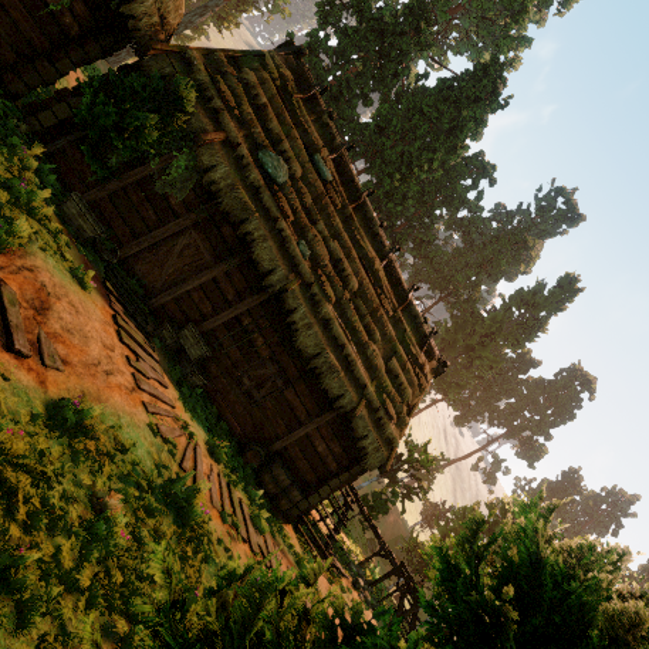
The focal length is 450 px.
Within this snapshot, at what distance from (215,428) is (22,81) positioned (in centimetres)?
882

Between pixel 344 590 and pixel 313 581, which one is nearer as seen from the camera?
pixel 313 581

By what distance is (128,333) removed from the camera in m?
9.04

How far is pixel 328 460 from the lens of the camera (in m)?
13.6

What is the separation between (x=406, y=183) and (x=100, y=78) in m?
34.7

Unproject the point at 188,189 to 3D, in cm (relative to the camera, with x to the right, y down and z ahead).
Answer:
(-337, -335, 1182)

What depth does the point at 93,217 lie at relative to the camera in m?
10.2

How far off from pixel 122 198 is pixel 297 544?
1052 cm

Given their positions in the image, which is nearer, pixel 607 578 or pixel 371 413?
pixel 607 578

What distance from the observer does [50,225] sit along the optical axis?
27.5 feet

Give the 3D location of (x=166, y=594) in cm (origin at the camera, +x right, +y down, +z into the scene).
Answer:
(-55, 95, 159)

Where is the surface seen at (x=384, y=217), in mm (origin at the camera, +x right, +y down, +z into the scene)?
(6469, -11173, 48498)

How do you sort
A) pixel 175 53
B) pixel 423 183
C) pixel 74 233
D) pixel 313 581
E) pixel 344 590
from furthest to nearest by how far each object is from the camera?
pixel 423 183, pixel 344 590, pixel 175 53, pixel 74 233, pixel 313 581

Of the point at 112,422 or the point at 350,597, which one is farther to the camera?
the point at 350,597

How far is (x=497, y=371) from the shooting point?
5495 cm

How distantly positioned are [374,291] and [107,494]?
447 inches

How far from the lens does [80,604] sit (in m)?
4.21

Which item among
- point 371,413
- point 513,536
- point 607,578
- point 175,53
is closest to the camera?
point 607,578

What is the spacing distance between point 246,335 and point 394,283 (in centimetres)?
674

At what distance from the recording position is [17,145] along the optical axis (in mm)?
8931

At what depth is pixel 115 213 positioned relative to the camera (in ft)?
38.0

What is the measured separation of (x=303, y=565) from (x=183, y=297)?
7.68 meters

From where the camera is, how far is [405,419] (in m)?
15.0
